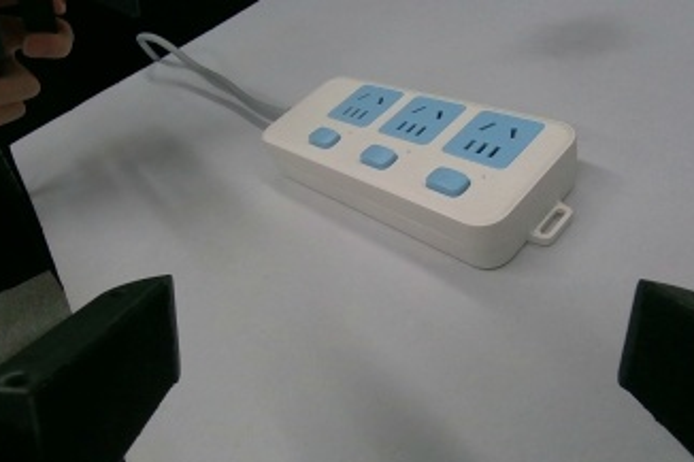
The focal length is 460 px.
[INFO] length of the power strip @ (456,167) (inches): 6
